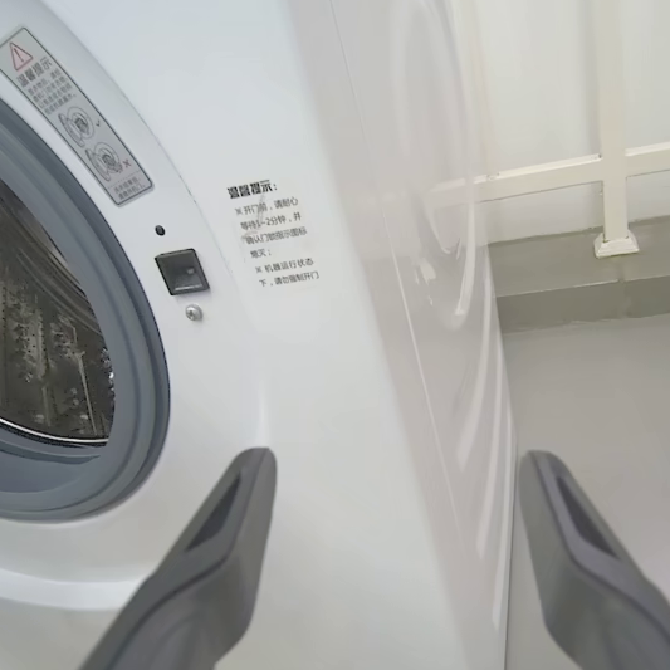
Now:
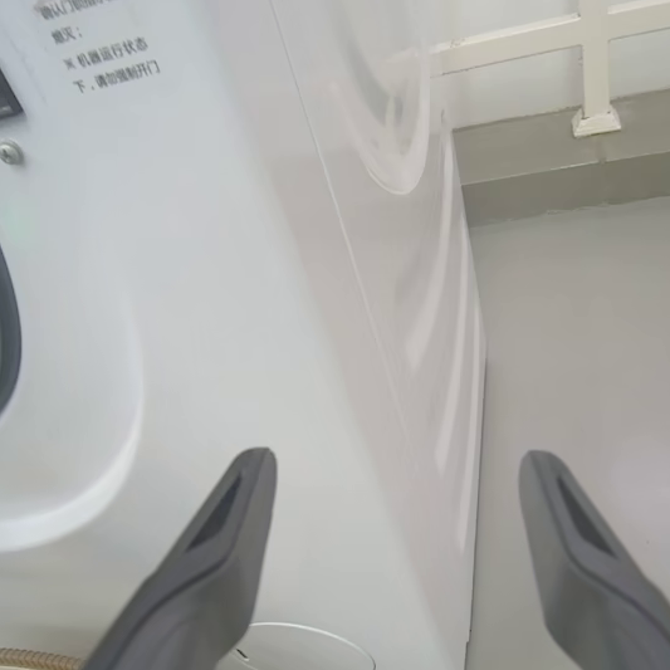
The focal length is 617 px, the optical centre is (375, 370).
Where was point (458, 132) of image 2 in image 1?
[492, 248]
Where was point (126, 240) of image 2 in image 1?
[272, 376]
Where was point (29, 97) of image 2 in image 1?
[217, 280]
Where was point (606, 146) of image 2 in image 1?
[625, 267]
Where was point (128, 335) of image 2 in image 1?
[257, 439]
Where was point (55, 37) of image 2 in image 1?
[252, 254]
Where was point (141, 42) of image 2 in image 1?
[309, 260]
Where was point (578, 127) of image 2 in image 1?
[600, 249]
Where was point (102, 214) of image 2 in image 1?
[258, 357]
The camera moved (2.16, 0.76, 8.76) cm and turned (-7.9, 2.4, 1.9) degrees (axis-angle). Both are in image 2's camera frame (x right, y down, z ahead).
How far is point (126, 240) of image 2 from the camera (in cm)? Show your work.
In image 1: (272, 376)
Lens distortion: small
Corrected for the turn = (272, 376) rotated by (7.9, -2.4, -1.9) degrees = (243, 294)
Shift in x = 243 − 126 = 117 px
Pixels from centre = 243 − 375 = -132 px
Depth = (focal length × move right − pixels from centre × move ahead) ÷ shift = (617 × 2.16 − (-132) × 8.76) ÷ 117 = (1332.72 − (-1156.32)) ÷ 117 = 2489.04 ÷ 117 = 21.3 cm
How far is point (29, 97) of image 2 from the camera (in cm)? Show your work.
In image 1: (217, 280)
Lens distortion: small
Corrected for the turn = (217, 280) rotated by (7.9, -2.4, -1.9) degrees = (179, 195)
Shift in x = 179 − 29 = 150 px
Pixels from centre = 179 − 375 = -196 px
Depth = (focal length × move right − pixels from centre × move ahead) ÷ shift = (617 × 2.16 − (-196) × 8.76) ÷ 150 = (1332.72 − (-1716.96)) ÷ 150 = 3049.68 ÷ 150 = 20.3 cm
